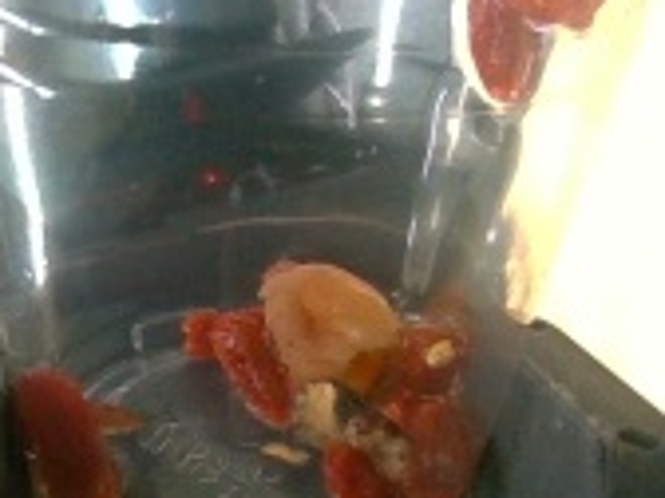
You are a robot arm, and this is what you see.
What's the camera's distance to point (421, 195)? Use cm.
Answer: 7.5 centimetres.
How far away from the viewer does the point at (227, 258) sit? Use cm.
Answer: 7.5 centimetres.
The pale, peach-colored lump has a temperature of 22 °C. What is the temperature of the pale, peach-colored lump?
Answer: Its temperature is 22 °C.
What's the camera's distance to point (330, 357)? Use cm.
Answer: 7.9 centimetres.
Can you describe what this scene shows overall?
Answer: The photo is a blurry close-up through clear, shiny plastic. Several glossy red pieces and a pale, peach-colored lump lie near the bottom, with more red pieces at the lower left and top right. A bright, pale yellow area fills the right side.
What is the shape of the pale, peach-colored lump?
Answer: It is a rounded, irregular blob.
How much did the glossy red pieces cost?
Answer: The photo can't tell that.
